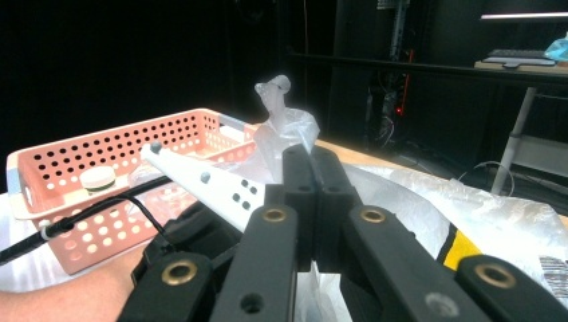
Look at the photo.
From where the picture was taken, point (478, 153) is about 5 ft away.
Of point (397, 30) and point (27, 208), the camera is farther from point (397, 30).
Point (511, 102) lies at roughly 4 ft from the camera.
Seen from the camera, point (505, 163) lies at a depth of 4 ft.
The distance from the camera to point (121, 103) is 4 ft.
